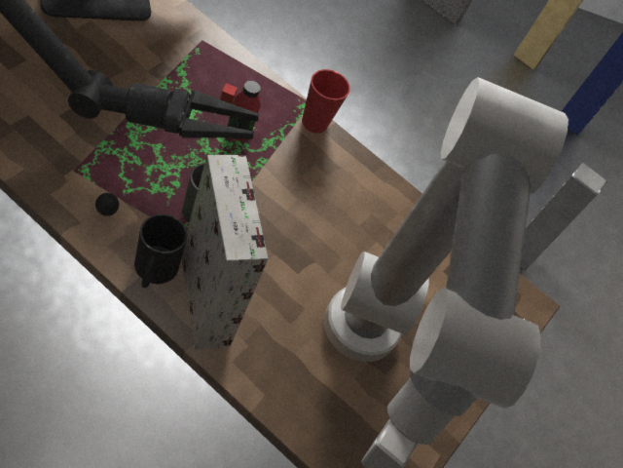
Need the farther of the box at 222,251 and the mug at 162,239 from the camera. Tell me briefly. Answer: The more distant is the mug.
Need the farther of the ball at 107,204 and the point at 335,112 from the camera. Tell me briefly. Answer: The more distant is the point at 335,112.
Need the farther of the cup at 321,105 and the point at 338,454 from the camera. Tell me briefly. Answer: The more distant is the cup at 321,105.
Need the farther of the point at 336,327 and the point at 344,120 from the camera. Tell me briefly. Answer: The more distant is the point at 344,120.
